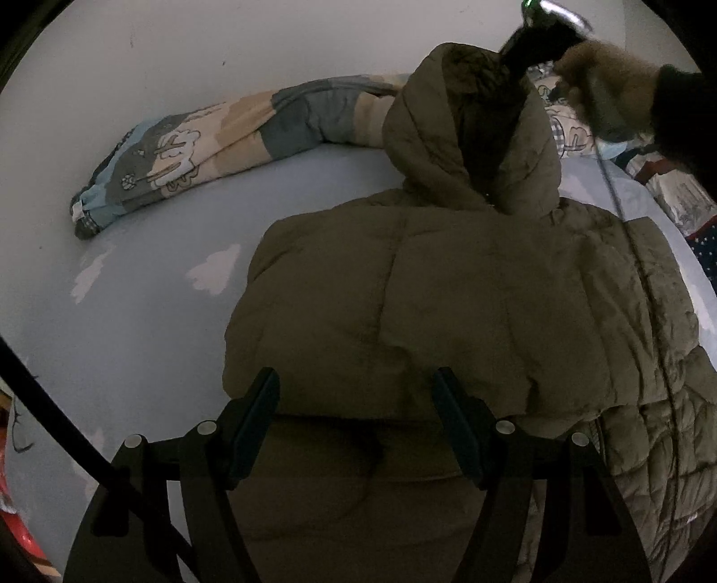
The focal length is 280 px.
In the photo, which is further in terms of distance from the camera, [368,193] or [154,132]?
[154,132]

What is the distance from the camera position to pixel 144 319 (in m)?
0.275

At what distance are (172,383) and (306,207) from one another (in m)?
0.281

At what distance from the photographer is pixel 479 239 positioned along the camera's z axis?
0.180 m

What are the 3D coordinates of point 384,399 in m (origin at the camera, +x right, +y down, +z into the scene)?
(0.014, 0.049, 0.130)

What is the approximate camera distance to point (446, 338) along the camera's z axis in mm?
132

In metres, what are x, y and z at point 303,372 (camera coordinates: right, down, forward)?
(-0.028, 0.039, 0.144)

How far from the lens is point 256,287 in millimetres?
193

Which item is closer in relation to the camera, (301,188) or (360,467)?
(360,467)

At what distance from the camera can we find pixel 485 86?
31.4cm

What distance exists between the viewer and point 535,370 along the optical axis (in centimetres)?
11.6

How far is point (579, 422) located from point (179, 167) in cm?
68.7

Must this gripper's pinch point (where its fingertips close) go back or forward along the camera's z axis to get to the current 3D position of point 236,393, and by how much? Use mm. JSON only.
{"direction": "forward", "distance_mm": 24}

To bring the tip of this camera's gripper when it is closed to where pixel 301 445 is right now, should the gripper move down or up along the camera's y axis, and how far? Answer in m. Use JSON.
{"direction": "down", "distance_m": 0.051}

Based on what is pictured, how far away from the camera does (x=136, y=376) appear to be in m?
0.226

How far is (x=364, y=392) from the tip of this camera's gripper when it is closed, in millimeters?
12

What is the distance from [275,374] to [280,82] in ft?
3.236

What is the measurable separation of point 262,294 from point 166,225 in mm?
389

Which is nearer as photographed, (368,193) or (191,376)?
(191,376)

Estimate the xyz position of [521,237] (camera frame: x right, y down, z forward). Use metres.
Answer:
(0.125, -0.048, 0.178)

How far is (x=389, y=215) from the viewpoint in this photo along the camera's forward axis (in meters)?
0.215

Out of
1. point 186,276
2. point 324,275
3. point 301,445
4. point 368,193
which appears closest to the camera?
point 301,445

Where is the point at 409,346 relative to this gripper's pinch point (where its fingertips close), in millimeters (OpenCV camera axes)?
(27, -12, 4)

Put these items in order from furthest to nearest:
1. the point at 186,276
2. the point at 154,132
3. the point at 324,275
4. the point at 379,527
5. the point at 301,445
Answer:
the point at 154,132 → the point at 186,276 → the point at 324,275 → the point at 301,445 → the point at 379,527

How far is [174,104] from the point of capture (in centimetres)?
66.8

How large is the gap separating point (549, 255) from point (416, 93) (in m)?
0.246

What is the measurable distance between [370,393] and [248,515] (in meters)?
0.108
